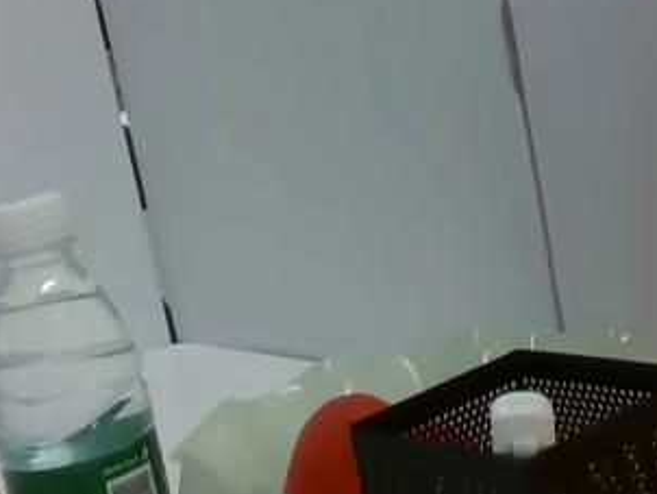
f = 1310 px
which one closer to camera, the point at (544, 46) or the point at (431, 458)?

the point at (431, 458)

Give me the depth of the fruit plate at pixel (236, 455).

23.1 inches

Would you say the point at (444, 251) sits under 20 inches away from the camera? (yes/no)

no

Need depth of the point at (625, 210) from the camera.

25.5 inches

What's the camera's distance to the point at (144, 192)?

40.3 inches

